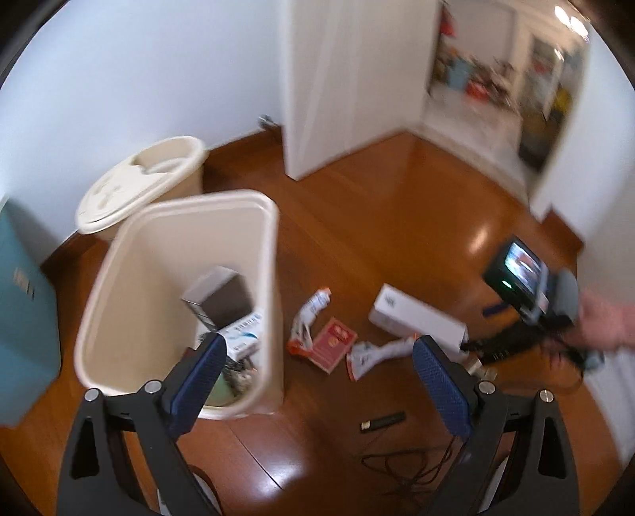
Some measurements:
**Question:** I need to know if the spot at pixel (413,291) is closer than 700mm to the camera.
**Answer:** yes

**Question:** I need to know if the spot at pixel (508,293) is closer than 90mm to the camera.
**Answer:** no

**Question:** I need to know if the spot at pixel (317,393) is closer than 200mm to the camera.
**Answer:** no

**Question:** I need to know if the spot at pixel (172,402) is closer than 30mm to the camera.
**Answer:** no

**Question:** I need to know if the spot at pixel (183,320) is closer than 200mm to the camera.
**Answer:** no

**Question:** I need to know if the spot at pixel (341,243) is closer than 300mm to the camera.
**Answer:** no

